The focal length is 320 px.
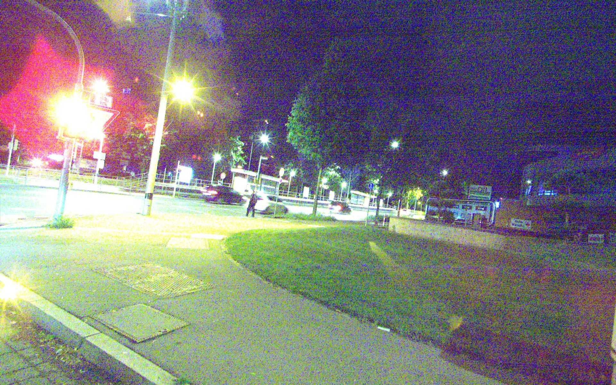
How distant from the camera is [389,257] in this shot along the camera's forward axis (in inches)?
245

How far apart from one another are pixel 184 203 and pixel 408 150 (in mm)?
25877

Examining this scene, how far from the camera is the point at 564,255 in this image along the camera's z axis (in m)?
8.24

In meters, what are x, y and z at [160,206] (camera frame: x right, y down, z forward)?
(-9.27, 0.32, 19.70)

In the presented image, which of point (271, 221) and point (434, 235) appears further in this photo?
point (271, 221)

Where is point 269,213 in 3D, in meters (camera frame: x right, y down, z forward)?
(-3.41, 1.01, 26.67)

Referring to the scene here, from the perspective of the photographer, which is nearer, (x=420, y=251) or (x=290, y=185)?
(x=420, y=251)

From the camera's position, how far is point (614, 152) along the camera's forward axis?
38797mm

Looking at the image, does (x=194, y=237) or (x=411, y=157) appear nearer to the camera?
(x=194, y=237)

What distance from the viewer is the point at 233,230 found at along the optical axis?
1131 cm

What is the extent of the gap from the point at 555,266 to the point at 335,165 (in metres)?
21.2

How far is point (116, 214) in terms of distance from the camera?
12.7 metres

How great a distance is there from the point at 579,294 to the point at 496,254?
1.56m

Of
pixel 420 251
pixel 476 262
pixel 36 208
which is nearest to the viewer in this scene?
pixel 476 262

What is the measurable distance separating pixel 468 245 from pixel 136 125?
49.8 m

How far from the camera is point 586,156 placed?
41400 mm

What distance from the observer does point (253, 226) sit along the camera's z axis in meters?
13.8

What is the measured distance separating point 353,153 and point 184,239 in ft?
66.0

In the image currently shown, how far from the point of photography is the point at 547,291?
503cm

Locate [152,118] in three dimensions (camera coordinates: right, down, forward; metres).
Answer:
(-22.07, -11.16, 44.58)

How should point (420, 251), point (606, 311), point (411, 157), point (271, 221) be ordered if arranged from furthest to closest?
point (411, 157), point (271, 221), point (420, 251), point (606, 311)

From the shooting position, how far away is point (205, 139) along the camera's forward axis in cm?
5384

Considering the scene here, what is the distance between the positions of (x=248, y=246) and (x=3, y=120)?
165ft
